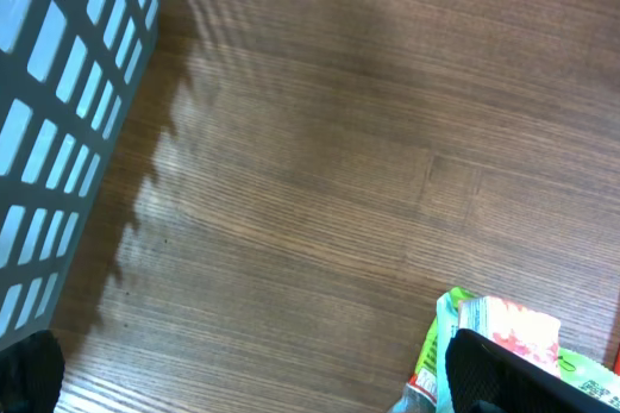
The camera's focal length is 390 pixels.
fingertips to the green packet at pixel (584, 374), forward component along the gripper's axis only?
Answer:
Estimated 11.0 cm.
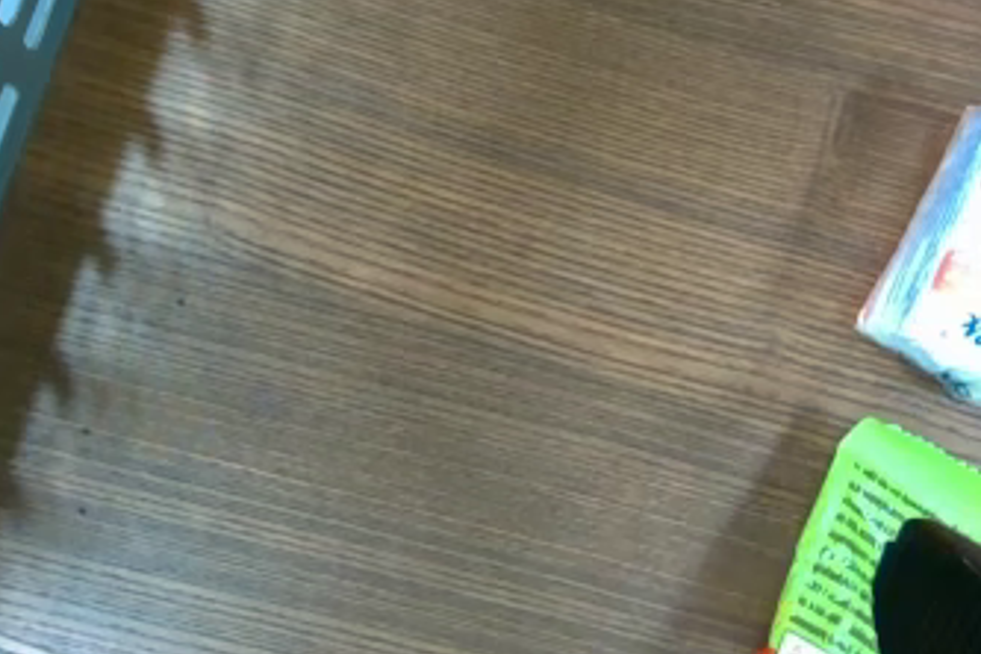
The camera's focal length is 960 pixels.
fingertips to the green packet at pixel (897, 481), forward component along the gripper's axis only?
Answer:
Estimated 12.7 cm.
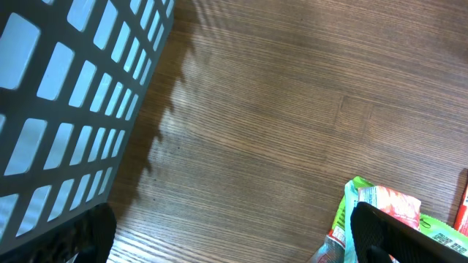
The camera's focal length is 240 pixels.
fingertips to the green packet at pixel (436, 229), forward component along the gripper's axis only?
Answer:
Estimated 10.9 cm.
